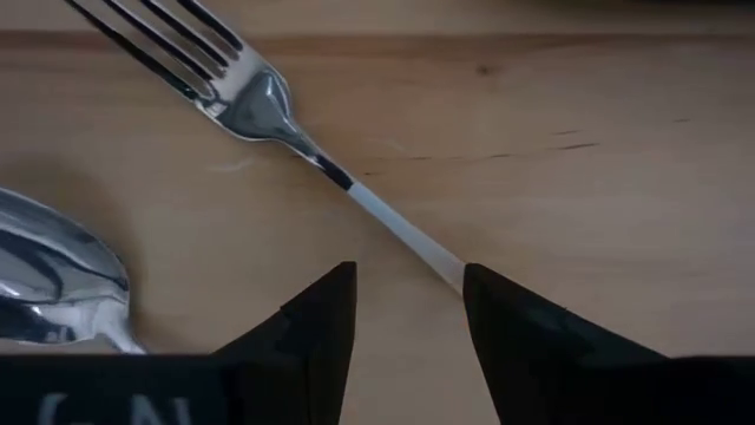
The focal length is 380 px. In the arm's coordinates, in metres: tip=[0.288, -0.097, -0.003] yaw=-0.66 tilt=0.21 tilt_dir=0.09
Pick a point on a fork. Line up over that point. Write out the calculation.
Fork: pixel (244, 102)
Spot straight below the gripper: (407, 270)
Offset right in the picture ≈ -0.046 m
Offset up in the picture ≈ 0.051 m
Picture right, in the arm's axes = (cos(yaw), sin(yaw)) = (cos(-0.66), sin(-0.66)) = (0.790, -0.613)
Picture up, in the arm's axes = (-sin(yaw), cos(yaw)) = (0.613, 0.790)
Move = offset right · picture right + offset up · picture up = -0.046 · (0.790, -0.613) + 0.051 · (0.613, 0.790) = (-0.005, 0.068) m
New position = tip + move = (0.288, -0.097) + (-0.005, 0.068) = (0.283, -0.029) m
Distance to move = √((-0.005)² + 0.068²) = 0.068 m
Lined up already (within 0.02 m)? 0.068 ≥ 0.02, so no
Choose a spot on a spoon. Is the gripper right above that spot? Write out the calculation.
Spoon: pixel (64, 279)
Spot straight below the gripper: (407, 270)
Offset right in the picture ≈ -0.093 m
Offset up in the picture ≈ 0.006 m (measured in the arm's xy plane; from this camera angle, the point appears below the landing spot)
Picture right, in the arm's axes = (cos(yaw), sin(yaw)) = (cos(-0.66), sin(-0.66)) = (0.790, -0.613)
Picture up, in the arm's axes = (-sin(yaw), cos(yaw)) = (0.613, 0.790)
Move = offset right · picture right + offset up · picture up = -0.093 · (0.790, -0.613) + 0.006 · (0.613, 0.790) = (-0.070, 0.062) m
New position = tip + move = (0.288, -0.097) + (-0.070, 0.062) = (0.218, -0.035) m
Distance to move = √((-0.070)² + 0.062²) = 0.094 m
Lined up (within 0.02 m)? 0.094 ≥ 0.02, so no
